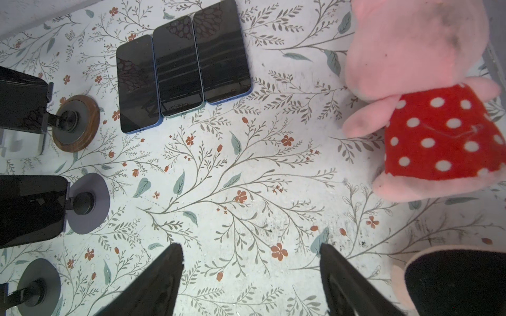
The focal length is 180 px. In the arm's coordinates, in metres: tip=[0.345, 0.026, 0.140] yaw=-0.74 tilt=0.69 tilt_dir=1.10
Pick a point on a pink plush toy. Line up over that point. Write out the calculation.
Pink plush toy: at (419, 43)
Spot straight below the gripper: (272, 217)
Offset right in the picture ~ 0.127 m
Offset up in the picture ~ 0.136 m
Picture right, in the arm's axes = (cos(yaw), sin(yaw)) = (cos(-0.74), sin(-0.74)) = (0.738, -0.674)
Picture up, in the arm's axes = (-sin(yaw), cos(yaw)) = (0.674, 0.738)
Move = offset right * picture right + offset up * picture up = 0.127 * (0.738, -0.674) + 0.136 * (0.674, 0.738) = (0.185, 0.015) m
New position = tip + move = (0.345, 0.026) + (0.185, 0.015) = (0.530, 0.041) m
Length of the move = sqrt(0.185**2 + 0.015**2) = 0.186 m
Already lined up (within 0.02 m)? 0.186 >= 0.02, so no
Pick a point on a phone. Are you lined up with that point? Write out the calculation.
Phone: at (137, 87)
Spot straight below the gripper: (272, 217)
Offset right in the picture ~ -0.205 m
Offset up in the picture ~ 0.181 m
Picture right, in the arm's axes = (cos(yaw), sin(yaw)) = (cos(-0.74), sin(-0.74)) = (0.738, -0.674)
Picture up, in the arm's axes = (-sin(yaw), cos(yaw)) = (0.674, 0.738)
Move = offset right * picture right + offset up * picture up = -0.205 * (0.738, -0.674) + 0.181 * (0.674, 0.738) = (-0.029, 0.272) m
New position = tip + move = (0.345, 0.026) + (-0.029, 0.272) = (0.316, 0.298) m
Length of the move = sqrt((-0.029)**2 + 0.272**2) = 0.274 m
Lined up (within 0.02 m)? 0.274 >= 0.02, so no
